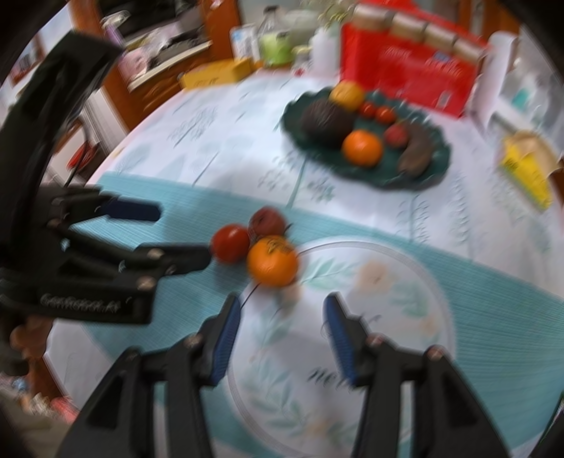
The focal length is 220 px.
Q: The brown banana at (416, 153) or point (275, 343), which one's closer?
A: Point (275, 343).
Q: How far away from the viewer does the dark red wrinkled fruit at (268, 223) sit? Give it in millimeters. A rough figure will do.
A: About 175 mm.
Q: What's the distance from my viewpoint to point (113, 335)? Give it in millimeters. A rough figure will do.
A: About 162 mm.
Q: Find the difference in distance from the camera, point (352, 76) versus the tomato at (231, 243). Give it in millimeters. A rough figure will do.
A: About 136 mm.
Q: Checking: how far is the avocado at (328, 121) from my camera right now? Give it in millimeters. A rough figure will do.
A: About 205 mm.
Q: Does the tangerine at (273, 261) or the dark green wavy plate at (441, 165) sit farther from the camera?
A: The dark green wavy plate.
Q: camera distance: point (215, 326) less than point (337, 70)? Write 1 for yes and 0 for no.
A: 1
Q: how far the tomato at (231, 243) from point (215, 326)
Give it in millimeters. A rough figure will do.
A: About 89 mm.
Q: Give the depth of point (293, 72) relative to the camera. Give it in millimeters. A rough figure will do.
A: About 413 mm.
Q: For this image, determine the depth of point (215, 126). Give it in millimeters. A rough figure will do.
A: About 309 mm.
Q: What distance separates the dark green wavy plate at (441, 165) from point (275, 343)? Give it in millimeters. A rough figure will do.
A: About 264 mm.
